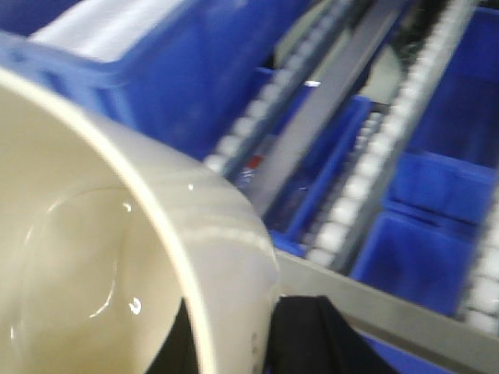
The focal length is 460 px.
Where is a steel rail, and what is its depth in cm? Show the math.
Location: (420, 333)
Opposite edges: (405, 350), (423, 307)
Size in pixels = √((423 − 405)² + (350 − 307)²) = 47 px
True size ≈ 4.4 cm
Depth = focal length × true size ÷ size in pixels = 460 × 4.4 ÷ 47 = 43.1 cm
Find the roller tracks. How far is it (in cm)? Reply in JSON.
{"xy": [392, 157], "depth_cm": 55.1}
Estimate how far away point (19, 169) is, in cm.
14.7
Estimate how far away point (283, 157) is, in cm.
54.7
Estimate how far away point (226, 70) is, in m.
0.55
